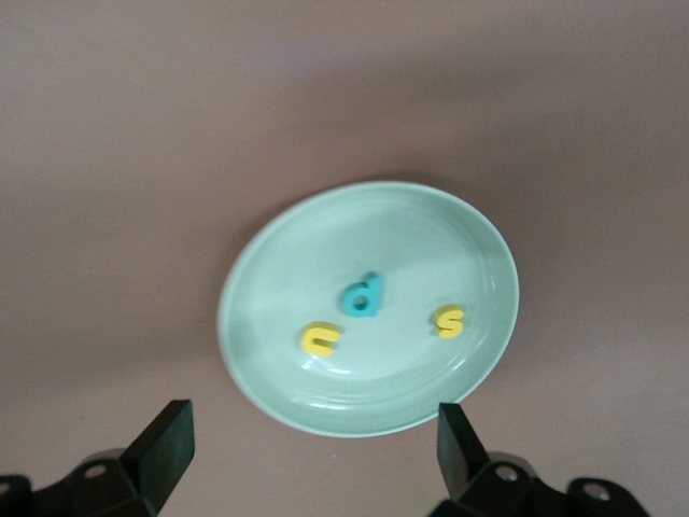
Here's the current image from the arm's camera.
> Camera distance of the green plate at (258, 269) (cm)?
Roughly 26.1 cm
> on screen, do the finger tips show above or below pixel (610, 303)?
Below
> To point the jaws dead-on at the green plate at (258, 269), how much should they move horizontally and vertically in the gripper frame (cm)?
4.4 cm left; 4.2 cm up
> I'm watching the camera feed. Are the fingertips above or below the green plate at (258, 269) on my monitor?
Below
